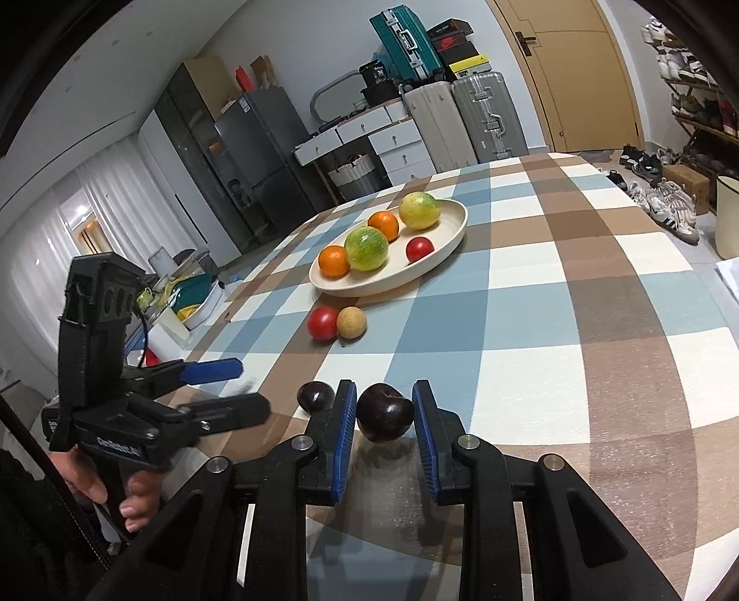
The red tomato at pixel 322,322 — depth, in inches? 9.5
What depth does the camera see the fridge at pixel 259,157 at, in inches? 77.2
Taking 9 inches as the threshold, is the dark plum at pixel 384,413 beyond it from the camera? No.
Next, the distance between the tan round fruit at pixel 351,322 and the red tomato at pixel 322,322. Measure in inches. 1.1
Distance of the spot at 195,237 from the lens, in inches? 119.5
